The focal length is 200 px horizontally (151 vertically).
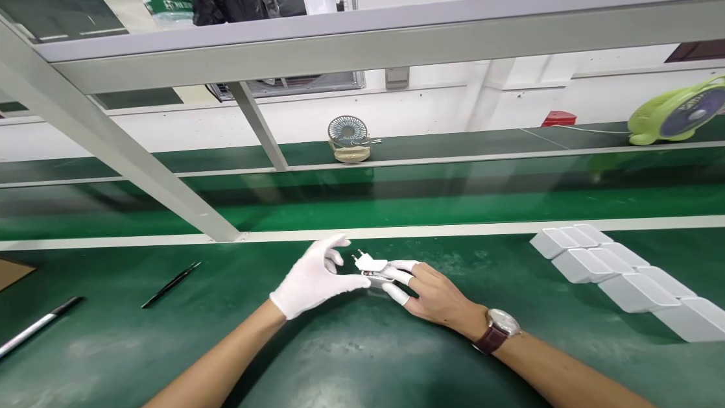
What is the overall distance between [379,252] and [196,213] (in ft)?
1.323

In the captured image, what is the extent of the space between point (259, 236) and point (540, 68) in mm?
2198

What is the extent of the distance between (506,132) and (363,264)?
3.814 feet

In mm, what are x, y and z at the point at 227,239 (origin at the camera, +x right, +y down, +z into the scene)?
(-343, 120, 520)

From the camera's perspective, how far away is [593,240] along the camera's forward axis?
37.7cm

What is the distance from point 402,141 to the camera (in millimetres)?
1043

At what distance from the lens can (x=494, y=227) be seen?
1.307 feet

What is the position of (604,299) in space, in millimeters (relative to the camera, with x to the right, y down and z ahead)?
(407, 212, 336)

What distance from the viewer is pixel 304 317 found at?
34.3 cm

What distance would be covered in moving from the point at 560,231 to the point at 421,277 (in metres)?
0.326

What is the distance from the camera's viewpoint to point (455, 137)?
1.034 meters

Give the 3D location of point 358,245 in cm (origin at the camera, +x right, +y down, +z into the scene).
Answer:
(-0.8, 12.5, 46.0)

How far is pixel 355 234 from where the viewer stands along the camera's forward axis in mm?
374

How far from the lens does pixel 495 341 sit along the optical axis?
25.7 centimetres

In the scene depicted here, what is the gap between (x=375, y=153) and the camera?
1.057 metres

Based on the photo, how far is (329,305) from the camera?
1.164 feet
